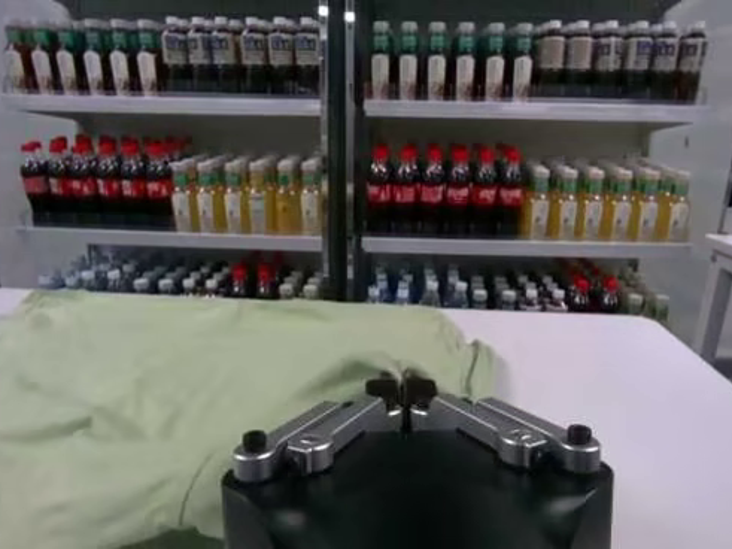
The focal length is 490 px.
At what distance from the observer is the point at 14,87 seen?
1378mm

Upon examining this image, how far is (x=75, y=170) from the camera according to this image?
1.394m

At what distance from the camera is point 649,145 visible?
5.056 ft

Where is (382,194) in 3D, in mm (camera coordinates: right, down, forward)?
(46, -216, 1330)

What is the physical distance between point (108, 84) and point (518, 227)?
119.9 centimetres

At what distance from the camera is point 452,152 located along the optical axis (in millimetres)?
1341

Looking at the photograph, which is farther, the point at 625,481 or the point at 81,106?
the point at 81,106

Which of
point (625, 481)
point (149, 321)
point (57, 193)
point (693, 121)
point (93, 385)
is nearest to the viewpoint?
point (625, 481)

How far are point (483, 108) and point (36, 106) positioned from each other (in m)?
1.205

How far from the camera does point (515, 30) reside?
48.85 inches

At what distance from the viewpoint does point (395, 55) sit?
1.288 m

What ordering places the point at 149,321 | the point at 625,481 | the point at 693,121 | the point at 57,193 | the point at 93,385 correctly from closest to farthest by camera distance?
the point at 625,481 → the point at 93,385 → the point at 149,321 → the point at 693,121 → the point at 57,193

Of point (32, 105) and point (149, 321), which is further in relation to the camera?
point (32, 105)

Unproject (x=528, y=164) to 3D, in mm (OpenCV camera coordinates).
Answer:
(458, -308, 1351)

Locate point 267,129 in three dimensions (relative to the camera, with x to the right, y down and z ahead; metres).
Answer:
(-0.317, -0.471, 1.598)

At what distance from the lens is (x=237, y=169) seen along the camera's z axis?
4.498 ft

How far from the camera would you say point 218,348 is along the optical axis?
0.516 m

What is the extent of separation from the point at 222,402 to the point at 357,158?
36.95 inches

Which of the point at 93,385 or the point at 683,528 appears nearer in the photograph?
the point at 683,528

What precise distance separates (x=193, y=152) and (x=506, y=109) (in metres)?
0.980

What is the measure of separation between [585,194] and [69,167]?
142.2cm

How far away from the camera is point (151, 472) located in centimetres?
33.0

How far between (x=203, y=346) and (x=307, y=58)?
101.4 cm
